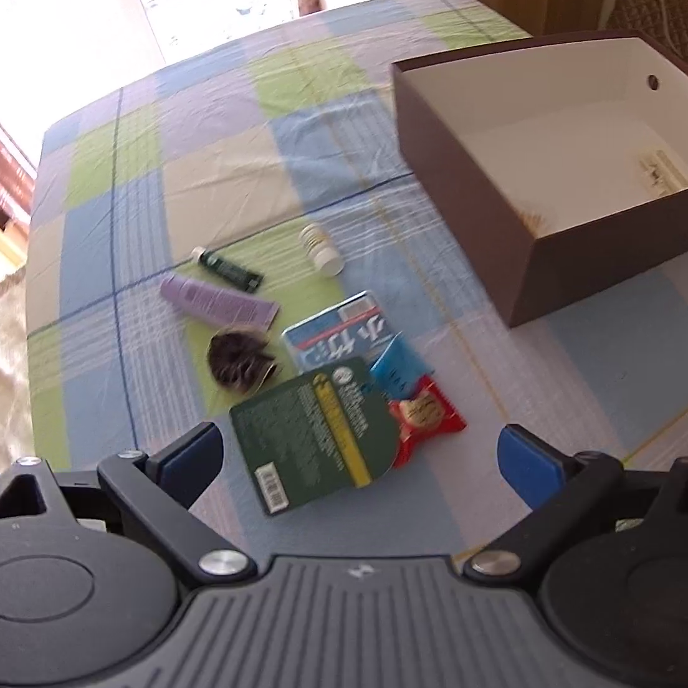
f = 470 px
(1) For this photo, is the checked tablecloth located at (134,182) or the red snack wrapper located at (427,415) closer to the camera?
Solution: The red snack wrapper is nearer the lens.
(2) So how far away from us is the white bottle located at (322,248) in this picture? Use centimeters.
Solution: Close to 41.2 cm.
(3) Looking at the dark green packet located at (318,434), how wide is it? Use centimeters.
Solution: I'd put it at 11.0 cm.
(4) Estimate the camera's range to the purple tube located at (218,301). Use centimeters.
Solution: It's about 40.2 cm away.
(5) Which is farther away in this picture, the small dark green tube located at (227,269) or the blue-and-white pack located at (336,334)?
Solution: the small dark green tube
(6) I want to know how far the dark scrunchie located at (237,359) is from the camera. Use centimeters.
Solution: 36.1 cm or so.
